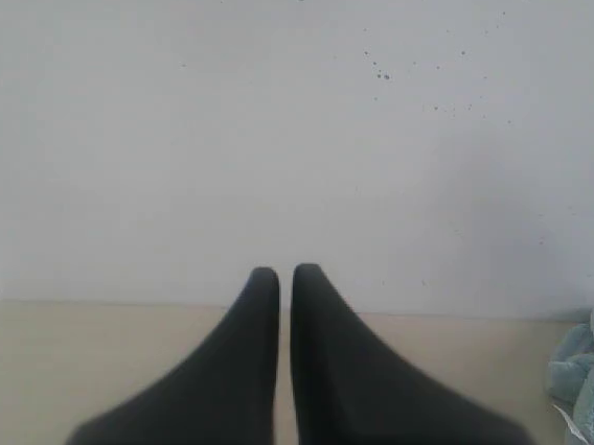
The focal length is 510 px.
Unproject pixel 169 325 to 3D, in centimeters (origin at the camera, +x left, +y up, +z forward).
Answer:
(17.2, -13.9, 70.5)

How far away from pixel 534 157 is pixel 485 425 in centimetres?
67.7

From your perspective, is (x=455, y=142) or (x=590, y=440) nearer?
(x=590, y=440)

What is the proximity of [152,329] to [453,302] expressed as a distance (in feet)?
1.356

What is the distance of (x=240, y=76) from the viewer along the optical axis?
647 millimetres

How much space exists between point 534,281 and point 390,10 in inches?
16.10

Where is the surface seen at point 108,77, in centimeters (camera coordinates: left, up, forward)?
(24.5, 18.8, 65.6)

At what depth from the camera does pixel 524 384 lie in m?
0.583

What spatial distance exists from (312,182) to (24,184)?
39.7 cm

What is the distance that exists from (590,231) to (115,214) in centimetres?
63.8

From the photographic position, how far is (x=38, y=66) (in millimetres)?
655

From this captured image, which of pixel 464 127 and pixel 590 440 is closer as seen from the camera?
pixel 590 440

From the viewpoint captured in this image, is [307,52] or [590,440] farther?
[307,52]

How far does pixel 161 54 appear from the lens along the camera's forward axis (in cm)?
64.3

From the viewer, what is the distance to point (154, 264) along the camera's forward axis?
2.420 ft

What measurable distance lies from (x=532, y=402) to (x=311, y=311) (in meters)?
0.541

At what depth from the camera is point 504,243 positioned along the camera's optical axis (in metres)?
0.703

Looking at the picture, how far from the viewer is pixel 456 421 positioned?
5.9 centimetres

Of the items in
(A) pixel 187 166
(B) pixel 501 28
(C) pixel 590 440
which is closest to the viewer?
(C) pixel 590 440

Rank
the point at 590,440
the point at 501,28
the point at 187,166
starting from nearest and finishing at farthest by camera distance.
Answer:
the point at 590,440, the point at 501,28, the point at 187,166

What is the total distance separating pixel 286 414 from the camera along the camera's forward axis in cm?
52.3

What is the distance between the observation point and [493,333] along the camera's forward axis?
0.695 meters

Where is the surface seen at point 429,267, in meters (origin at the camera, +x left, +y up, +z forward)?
(-0.182, -0.062, 0.719)
